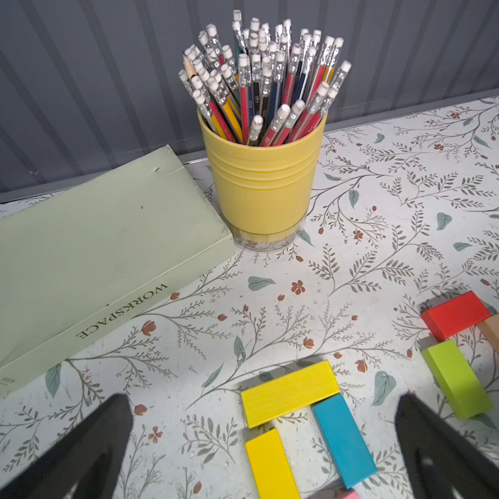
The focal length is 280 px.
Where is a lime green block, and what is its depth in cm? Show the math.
Location: (468, 399)
Edge pixels: (441, 389), (473, 370)
Size in the image = √((473 − 441)² + (389 − 370)²) = 37 px
True size ≈ 3.4 cm
Distance = focal length × true size ÷ size in the image = 280 × 3.4 ÷ 37 = 25.7 cm
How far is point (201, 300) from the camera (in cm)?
32.2
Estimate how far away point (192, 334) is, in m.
0.303
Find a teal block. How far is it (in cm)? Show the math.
Location: (354, 461)
Edge pixels: (329, 448), (360, 433)
Size in the image = √((360 − 329)² + (448 − 433)²) = 34 px
True size ≈ 3.0 cm
Distance = focal length × true size ÷ size in the image = 280 × 3.0 ÷ 34 = 24.7 cm
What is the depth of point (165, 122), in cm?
43.4
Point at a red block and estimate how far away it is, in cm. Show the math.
Location: (454, 316)
Edge pixels: (428, 328), (482, 302)
Size in the image = √((482 − 428)² + (328 − 302)²) = 60 px
True size ≈ 6.5 cm
Distance = focal length × true size ÷ size in the image = 280 × 6.5 ÷ 60 = 30.3 cm
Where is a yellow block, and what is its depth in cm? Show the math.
Location: (282, 396)
Edge pixels: (245, 410), (334, 376)
Size in the image = √((334 − 245)² + (410 − 376)²) = 95 px
True size ≈ 8.8 cm
Distance = focal length × true size ÷ size in the image = 280 × 8.8 ÷ 95 = 25.9 cm
